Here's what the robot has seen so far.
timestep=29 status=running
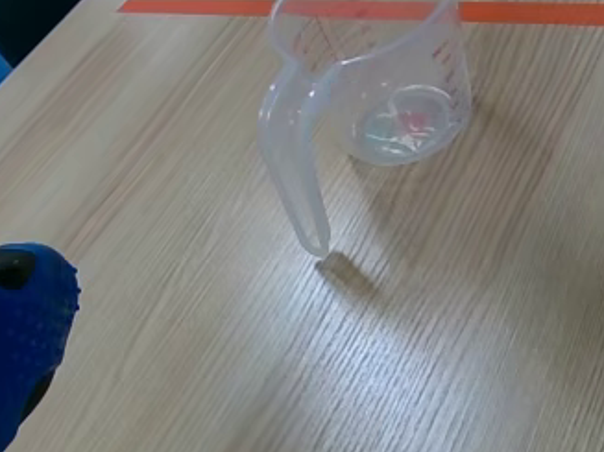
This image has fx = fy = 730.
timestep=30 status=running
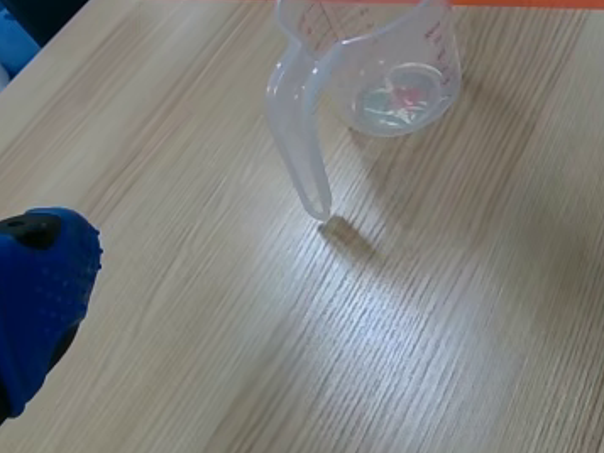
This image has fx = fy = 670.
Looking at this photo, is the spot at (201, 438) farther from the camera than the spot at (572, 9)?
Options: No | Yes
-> No
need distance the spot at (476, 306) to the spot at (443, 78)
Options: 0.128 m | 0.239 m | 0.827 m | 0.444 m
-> 0.128 m
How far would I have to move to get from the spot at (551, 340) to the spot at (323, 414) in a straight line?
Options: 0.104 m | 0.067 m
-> 0.104 m
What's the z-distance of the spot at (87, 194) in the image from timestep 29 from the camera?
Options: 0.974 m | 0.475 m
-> 0.475 m
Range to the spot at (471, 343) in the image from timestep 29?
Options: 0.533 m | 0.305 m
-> 0.305 m
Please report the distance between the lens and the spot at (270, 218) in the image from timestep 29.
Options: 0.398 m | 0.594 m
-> 0.398 m
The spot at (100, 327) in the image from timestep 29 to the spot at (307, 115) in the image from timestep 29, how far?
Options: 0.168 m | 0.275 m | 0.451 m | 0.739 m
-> 0.168 m
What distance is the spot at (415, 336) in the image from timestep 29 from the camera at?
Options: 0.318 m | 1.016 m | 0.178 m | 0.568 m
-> 0.318 m
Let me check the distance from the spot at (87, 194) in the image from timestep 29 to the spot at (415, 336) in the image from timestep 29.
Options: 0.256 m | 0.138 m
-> 0.256 m
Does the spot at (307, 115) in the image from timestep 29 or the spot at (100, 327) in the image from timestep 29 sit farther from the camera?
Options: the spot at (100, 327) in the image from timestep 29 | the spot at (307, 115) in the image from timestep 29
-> the spot at (100, 327) in the image from timestep 29
